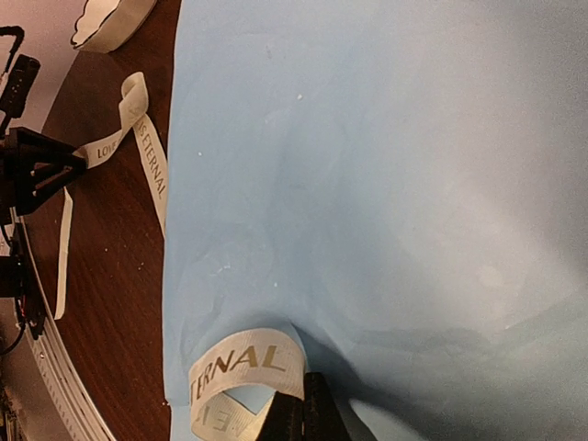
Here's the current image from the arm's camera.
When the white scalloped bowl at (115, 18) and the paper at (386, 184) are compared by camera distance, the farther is the white scalloped bowl.
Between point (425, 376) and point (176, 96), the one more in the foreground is point (425, 376).
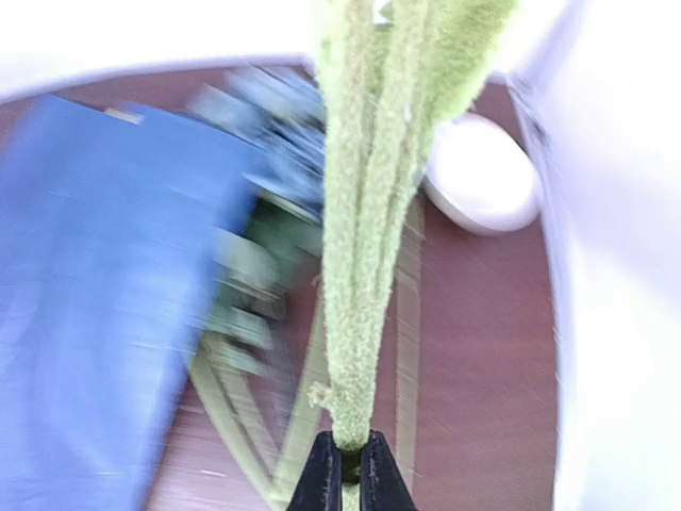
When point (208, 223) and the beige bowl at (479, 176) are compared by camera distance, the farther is the beige bowl at (479, 176).
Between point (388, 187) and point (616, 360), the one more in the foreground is point (388, 187).
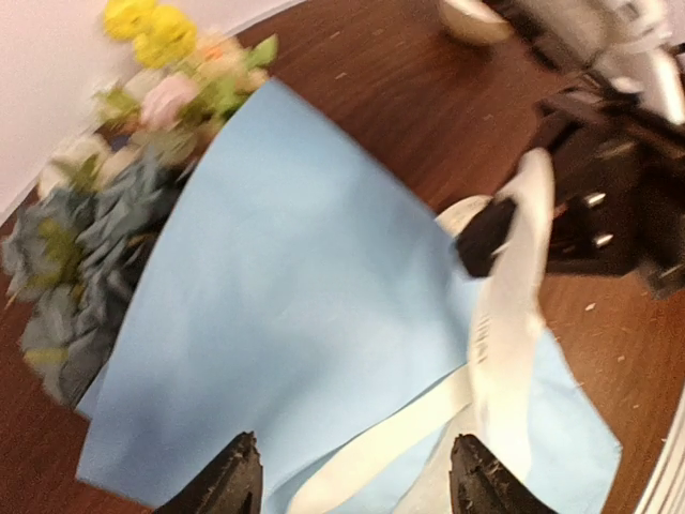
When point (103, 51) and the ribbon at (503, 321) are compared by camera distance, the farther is point (103, 51).
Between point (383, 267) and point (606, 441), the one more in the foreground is point (383, 267).
